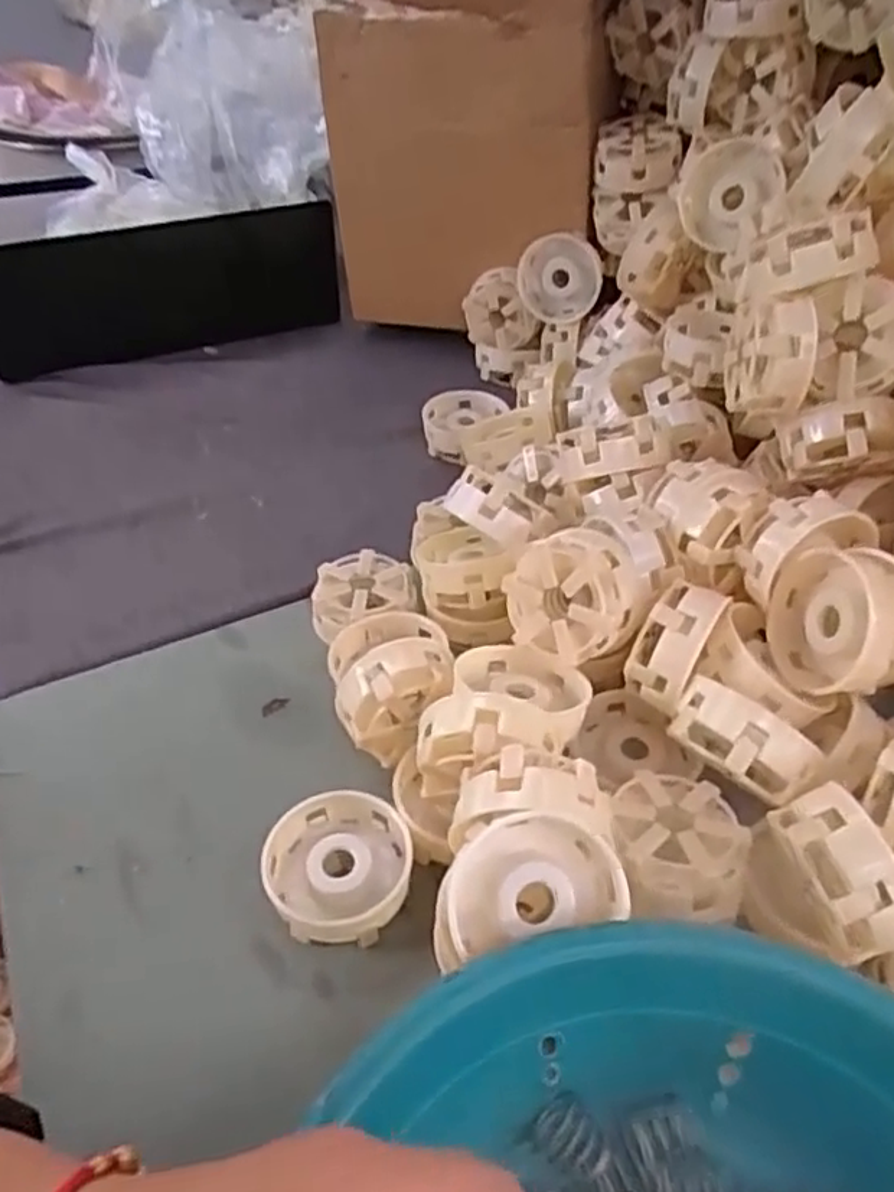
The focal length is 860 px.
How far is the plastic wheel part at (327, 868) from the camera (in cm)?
39.7
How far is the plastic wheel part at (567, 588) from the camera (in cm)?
43.5
